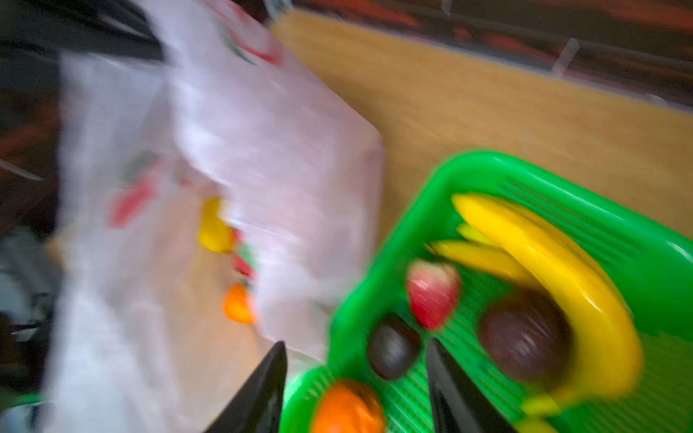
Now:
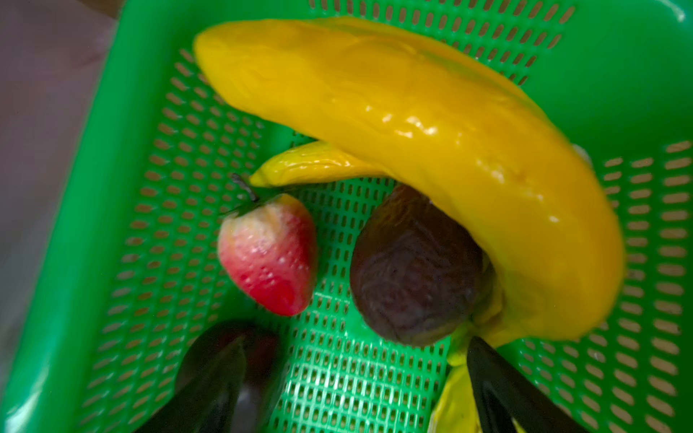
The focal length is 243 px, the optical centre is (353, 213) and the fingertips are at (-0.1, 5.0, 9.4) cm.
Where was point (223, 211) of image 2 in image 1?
[414, 256]
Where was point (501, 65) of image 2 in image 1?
[601, 253]
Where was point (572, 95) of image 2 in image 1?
[643, 287]
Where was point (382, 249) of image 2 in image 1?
[511, 312]
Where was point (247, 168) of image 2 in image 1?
[430, 240]
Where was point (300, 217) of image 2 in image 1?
[458, 279]
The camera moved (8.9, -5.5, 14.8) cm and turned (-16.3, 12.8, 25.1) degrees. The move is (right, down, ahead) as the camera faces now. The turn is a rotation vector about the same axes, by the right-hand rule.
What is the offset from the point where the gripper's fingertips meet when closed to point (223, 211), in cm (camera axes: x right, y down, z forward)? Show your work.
Same point in image 1: (414, 256)
Lens distortion: small
With the camera's turn undone = (414, 256) rotated by (16.3, -12.8, -25.1) degrees = (357, 170)
Disparity in x = 357 - 223 = 134 px
Pixels from centre = 357 - 353 = 4 px
Depth = (focal length × move right - pixels from centre × move ahead) / disparity = (243 × 8.9 - 4 × 14.8) / 134 = (2162.7 - 59.2) / 134 = 2103.5 / 134 = 15.7 cm
Right of the camera = (x - centre x) × depth / focal length = (223 - 353) × 15.7 / 243 = -8.4 cm
Down from the camera = (y - centre y) × depth / focal length = (211 - 213) × 15.7 / 243 = -0.1 cm
From the fingertips = (right, down, depth) - fingertips = (-8.4, -0.1, 15.7) - (-0.1, 5.0, 9.4) = (-8.3, -5.1, 6.3) cm
Would closing now pinch that exact spot? no
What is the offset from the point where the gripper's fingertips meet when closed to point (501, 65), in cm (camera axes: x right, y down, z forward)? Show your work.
Same point in image 1: (601, 253)
Lens distortion: small, but non-square pixels can throw off triangulation
Depth by eye ≈ 13.9 cm
Right of the camera ≈ 8.5 cm
Down from the camera ≈ -8.0 cm
From the fingertips = (right, down, depth) - fingertips = (8.5, -8.0, 13.9) - (-0.1, 5.0, 9.4) = (8.6, -13.0, 4.5) cm
Would closing now pinch that exact spot? no
